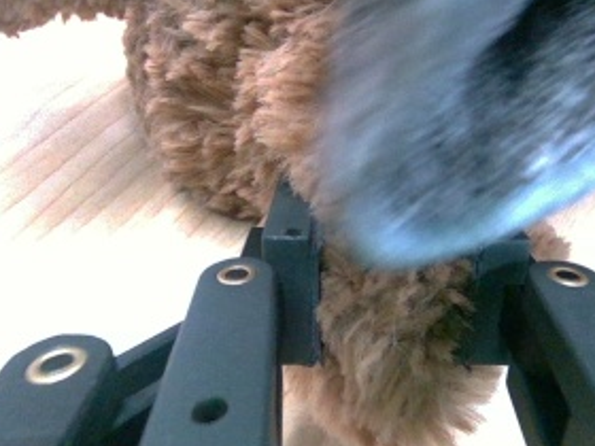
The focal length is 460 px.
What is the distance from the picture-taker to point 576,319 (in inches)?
2.43

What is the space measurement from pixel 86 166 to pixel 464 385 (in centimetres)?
12.9

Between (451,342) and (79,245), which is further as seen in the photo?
(79,245)

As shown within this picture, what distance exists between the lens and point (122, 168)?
0.154 metres

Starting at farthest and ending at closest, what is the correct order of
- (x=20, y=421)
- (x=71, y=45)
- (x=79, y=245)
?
(x=71, y=45) > (x=79, y=245) > (x=20, y=421)

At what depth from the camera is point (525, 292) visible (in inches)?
2.91

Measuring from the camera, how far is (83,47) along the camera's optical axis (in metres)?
0.182

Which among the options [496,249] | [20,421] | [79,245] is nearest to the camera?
[20,421]

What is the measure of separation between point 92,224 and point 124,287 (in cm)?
2.3

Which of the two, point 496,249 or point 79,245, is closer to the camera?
point 496,249

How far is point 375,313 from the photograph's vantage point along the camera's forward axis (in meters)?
0.082

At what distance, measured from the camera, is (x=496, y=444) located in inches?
4.73

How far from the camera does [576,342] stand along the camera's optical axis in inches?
2.25

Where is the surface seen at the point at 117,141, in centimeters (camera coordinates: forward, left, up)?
(16.0, 5.9, 2.7)

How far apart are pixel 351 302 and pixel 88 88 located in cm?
13.6

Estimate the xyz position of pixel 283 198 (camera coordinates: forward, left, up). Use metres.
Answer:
(0.091, 0.002, 0.005)

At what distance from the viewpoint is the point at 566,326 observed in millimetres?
61

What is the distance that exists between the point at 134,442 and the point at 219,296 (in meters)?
0.022

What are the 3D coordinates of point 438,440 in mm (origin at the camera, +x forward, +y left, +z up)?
(86, -27, -41)

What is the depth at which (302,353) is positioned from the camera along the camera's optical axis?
0.278ft

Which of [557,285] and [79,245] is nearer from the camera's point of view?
[557,285]

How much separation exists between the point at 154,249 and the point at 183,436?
0.320ft

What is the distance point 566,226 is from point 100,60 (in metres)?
0.185
